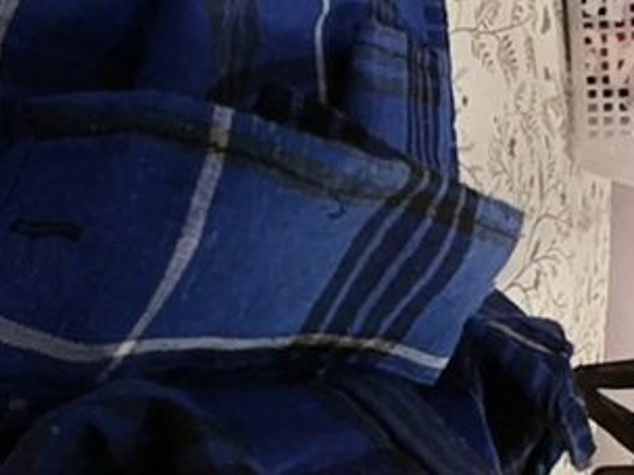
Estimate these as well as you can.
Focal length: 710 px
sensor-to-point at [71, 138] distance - 12 centimeters.
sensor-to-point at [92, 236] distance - 11 centimeters.
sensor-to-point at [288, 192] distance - 13 centimeters.
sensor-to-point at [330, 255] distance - 14 centimeters.
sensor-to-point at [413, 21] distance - 26 centimeters.
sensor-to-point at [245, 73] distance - 16 centimeters.
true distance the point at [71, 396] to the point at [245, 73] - 8 centimeters.
